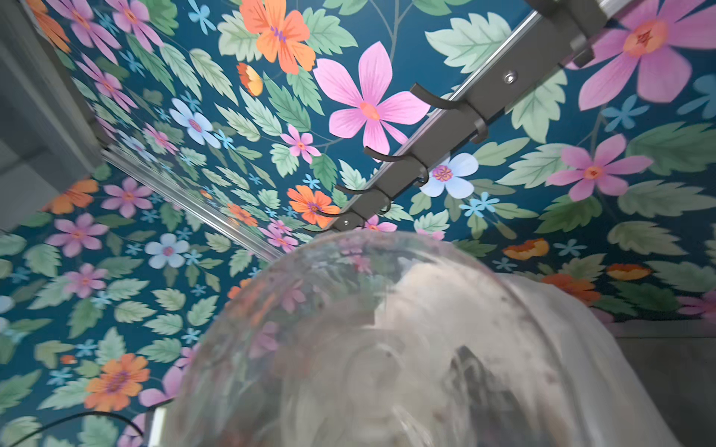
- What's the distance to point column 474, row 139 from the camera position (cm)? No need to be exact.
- 20 cm
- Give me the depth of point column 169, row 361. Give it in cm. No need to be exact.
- 60 cm
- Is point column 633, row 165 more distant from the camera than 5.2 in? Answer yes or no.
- Yes
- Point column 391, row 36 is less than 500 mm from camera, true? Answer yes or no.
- Yes
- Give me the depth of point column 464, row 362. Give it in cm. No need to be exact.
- 9 cm
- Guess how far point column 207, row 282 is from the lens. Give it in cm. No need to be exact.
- 69 cm
